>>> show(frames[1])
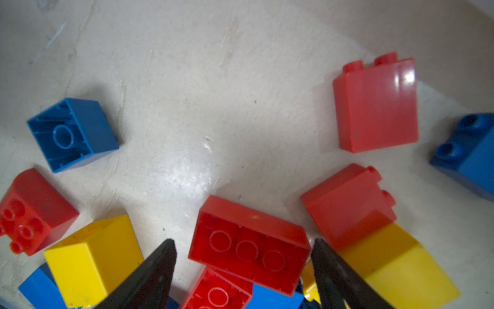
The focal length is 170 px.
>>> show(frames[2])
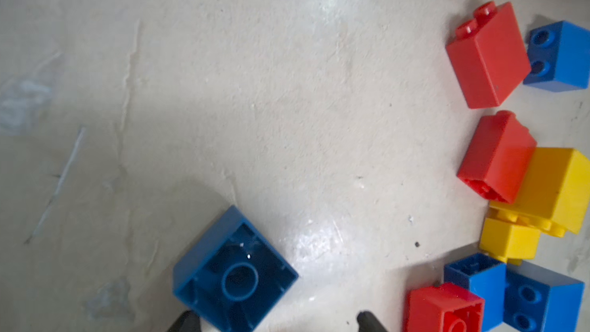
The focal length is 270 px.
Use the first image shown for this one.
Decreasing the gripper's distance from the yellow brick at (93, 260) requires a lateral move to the left.
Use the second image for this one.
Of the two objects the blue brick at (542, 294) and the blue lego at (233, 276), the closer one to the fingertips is the blue lego.
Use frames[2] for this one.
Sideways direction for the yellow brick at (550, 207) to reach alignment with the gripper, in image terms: left.
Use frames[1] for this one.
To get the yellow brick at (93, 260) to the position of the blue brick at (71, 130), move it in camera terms 1 centimetre left, 7 centimetres up and 0 centimetres back.
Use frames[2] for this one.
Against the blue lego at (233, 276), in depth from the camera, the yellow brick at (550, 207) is farther.
